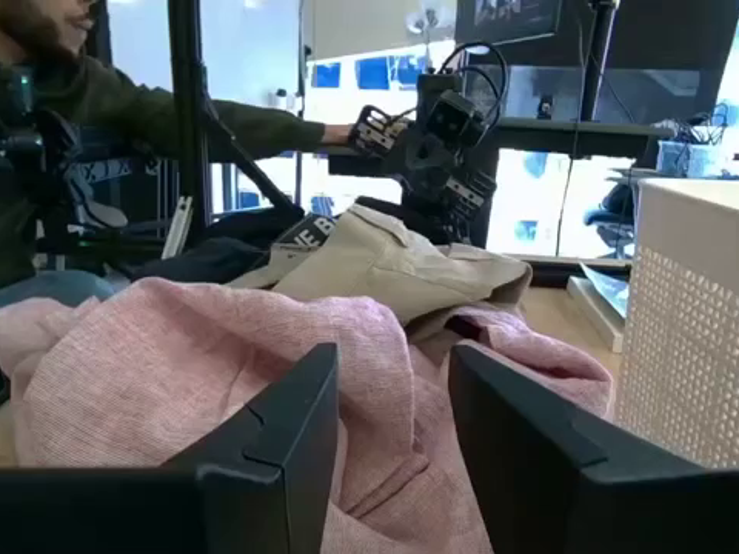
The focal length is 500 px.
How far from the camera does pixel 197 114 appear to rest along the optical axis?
0.712m

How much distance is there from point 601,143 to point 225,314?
3.417 feet

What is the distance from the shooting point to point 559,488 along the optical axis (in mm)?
62

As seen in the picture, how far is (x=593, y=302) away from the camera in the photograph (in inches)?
25.49

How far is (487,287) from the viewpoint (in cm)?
37.9

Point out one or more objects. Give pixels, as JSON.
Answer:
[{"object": "pink garment", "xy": [203, 354]}]

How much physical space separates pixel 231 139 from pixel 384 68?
2599mm

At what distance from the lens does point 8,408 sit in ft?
1.295

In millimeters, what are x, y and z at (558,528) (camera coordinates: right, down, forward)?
(24, 32, 63)

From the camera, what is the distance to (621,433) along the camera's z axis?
0.068 meters

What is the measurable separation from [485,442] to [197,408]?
17.4 centimetres

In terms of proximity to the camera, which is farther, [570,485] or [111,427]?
[111,427]

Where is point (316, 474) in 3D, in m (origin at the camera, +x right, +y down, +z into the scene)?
(-0.008, 0.030, 0.076)

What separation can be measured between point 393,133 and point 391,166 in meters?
0.064

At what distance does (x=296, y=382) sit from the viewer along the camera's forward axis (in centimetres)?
8.3

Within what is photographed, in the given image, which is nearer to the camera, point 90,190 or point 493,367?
point 493,367

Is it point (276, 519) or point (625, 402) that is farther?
point (625, 402)

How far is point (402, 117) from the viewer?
593 mm
